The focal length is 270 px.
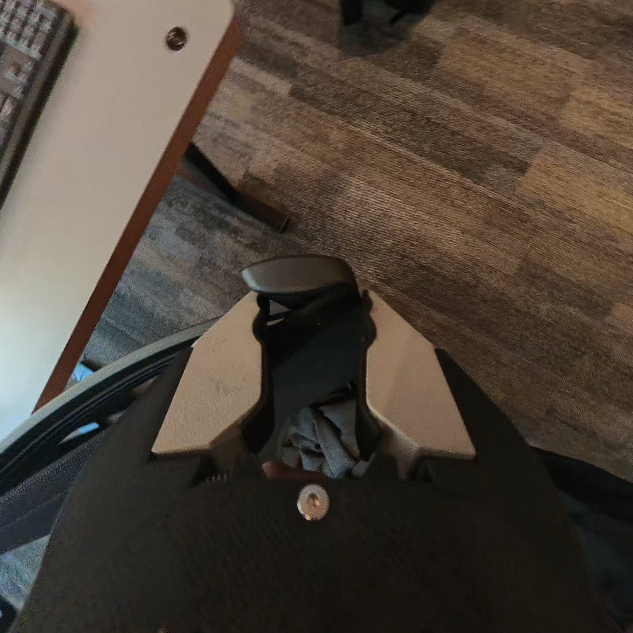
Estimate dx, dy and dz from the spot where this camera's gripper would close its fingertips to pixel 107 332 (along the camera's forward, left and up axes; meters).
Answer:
(1.089, 0.976, -0.090)

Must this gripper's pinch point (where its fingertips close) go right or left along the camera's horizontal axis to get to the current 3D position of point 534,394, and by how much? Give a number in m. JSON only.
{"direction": "right", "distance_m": 0.813}

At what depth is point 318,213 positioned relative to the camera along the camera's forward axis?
1.112m

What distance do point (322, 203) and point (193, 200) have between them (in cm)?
58.8

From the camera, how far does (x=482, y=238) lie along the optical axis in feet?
3.351

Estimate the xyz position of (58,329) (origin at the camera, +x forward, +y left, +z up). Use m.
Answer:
(0.396, 0.385, -0.019)

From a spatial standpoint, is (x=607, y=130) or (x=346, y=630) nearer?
(x=346, y=630)

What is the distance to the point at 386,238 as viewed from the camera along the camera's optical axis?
107.3 centimetres

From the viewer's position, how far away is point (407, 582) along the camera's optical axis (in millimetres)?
41

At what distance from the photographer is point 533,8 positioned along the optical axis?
99.8cm

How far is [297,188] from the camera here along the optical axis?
112.6 centimetres

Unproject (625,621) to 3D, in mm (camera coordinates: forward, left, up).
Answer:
(236, -275, -271)

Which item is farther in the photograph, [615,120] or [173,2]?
[615,120]

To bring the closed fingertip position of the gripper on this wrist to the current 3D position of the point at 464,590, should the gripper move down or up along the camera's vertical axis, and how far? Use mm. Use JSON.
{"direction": "down", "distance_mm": 56}

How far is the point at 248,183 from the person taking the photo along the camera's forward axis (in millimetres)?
1155

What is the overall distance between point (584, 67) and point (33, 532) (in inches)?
69.22

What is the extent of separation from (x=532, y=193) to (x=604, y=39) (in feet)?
1.956

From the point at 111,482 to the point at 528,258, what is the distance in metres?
1.287

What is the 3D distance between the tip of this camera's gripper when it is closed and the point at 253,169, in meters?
1.210

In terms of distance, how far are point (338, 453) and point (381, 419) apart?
20.81 inches

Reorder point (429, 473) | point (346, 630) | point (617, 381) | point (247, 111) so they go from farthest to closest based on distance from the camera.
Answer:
1. point (247, 111)
2. point (617, 381)
3. point (429, 473)
4. point (346, 630)

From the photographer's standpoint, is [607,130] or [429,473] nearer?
[429,473]

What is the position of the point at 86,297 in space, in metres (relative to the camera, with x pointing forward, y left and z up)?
(0.390, 0.338, 0.027)

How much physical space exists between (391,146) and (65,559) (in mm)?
1305

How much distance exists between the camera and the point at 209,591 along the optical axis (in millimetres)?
40

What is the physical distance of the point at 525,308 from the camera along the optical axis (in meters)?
0.998

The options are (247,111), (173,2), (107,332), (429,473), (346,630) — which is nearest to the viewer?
(346,630)
